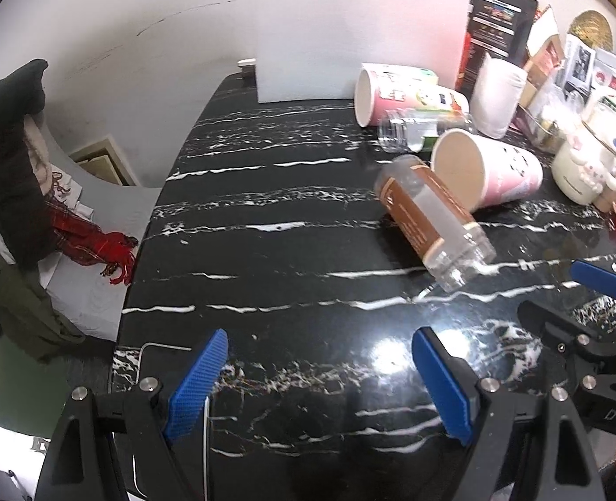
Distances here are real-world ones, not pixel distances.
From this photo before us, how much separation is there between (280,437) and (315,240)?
0.180m

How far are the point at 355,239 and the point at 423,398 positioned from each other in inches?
6.26

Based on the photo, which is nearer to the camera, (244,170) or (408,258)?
(408,258)

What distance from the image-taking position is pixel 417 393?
0.178m

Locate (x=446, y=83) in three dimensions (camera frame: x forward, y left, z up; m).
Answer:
(0.368, -0.243, 0.299)

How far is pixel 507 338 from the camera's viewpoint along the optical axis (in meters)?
0.189

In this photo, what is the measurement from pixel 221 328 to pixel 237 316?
0.69 inches

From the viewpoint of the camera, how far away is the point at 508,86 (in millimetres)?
274

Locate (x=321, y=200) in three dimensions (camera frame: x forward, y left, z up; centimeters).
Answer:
(28.9, -1.5, 5.4)

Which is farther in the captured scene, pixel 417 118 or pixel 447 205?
pixel 417 118

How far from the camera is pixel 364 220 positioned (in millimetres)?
272

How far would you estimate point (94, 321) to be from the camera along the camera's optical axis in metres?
0.527

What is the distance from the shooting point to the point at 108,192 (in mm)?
696

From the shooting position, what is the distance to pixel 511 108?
0.306 meters

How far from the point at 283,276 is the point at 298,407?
4.51 inches

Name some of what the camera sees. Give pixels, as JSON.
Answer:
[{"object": "small clear bottle", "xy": [418, 126]}]

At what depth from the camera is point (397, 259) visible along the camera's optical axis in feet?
0.803

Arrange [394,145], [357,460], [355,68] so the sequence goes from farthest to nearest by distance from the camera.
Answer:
1. [355,68]
2. [394,145]
3. [357,460]
